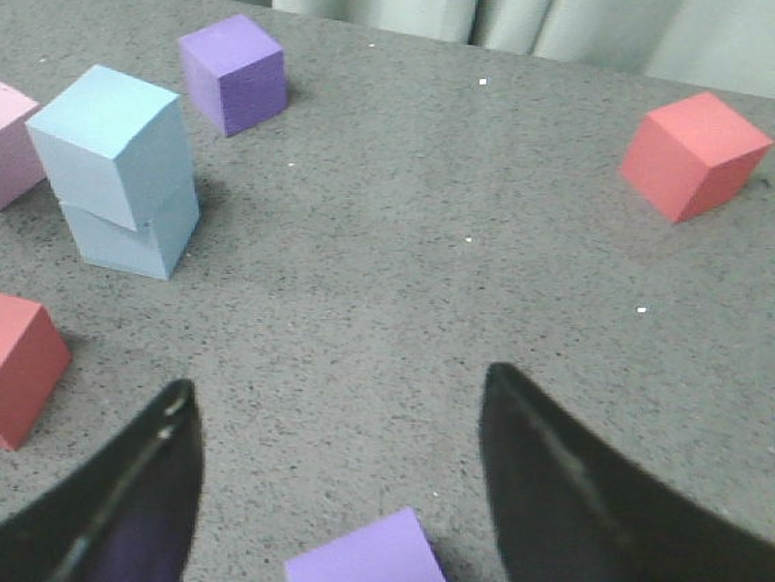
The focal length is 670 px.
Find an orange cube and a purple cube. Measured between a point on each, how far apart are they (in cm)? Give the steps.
Orange cube: pixel (695, 151), depth ~ 45.7 cm
Purple cube: pixel (232, 60), depth ~ 50.6 cm
Difference in the image plane ~ 33.0 cm
Depth difference = 50.6 - 45.7 = 4.9 cm
Distance = sqrt(difference in the image plane**2 + depth difference**2) = sqrt(33.0**2 + 4.9**2) = 33.4 cm
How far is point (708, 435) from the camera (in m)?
0.392
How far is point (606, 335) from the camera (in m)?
0.433
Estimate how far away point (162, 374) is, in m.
0.406
